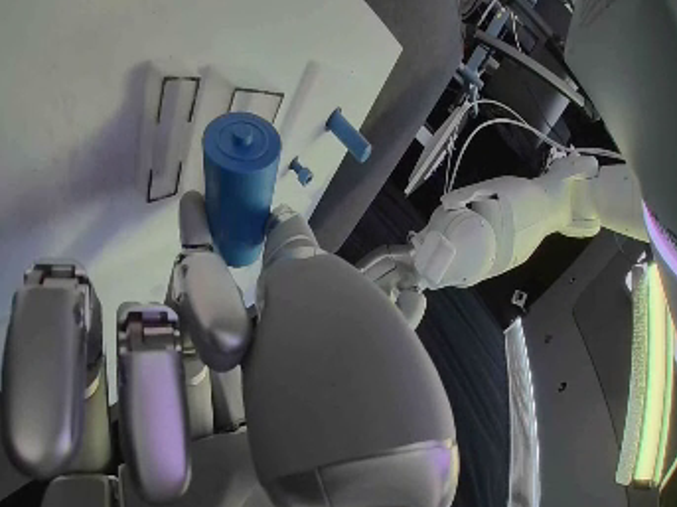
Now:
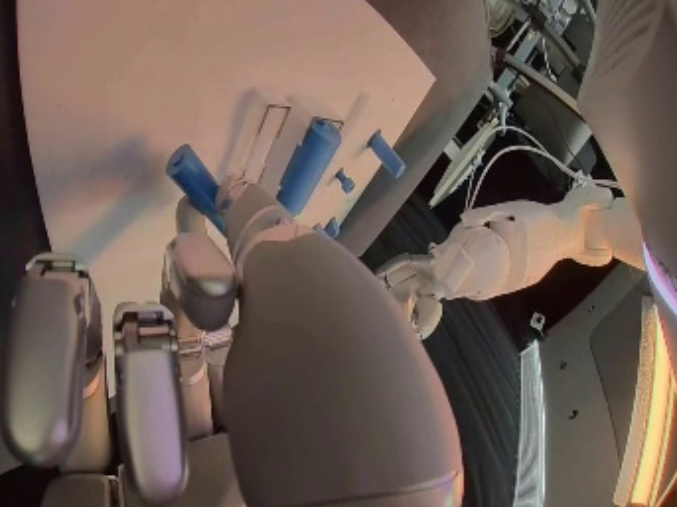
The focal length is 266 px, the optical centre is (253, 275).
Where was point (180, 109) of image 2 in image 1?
[46, 100]
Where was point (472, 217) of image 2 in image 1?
[453, 199]
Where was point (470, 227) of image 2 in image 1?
[452, 210]
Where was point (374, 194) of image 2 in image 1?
[342, 186]
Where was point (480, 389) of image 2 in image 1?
[468, 373]
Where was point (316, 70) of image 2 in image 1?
[240, 28]
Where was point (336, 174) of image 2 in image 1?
[290, 164]
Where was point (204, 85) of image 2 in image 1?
[72, 63]
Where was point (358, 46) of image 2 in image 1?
out of view
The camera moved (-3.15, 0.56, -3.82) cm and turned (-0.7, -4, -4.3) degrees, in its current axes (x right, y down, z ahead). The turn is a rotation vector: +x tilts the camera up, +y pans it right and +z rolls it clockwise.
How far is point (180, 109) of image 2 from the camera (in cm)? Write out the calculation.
In image 1: (46, 100)
Lens distortion: too large to triangulate
Estimated depth ~ 11.3 cm
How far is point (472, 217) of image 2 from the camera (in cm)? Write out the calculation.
In image 1: (453, 199)
Lens distortion: too large to triangulate
Estimated depth ~ 32.4 cm
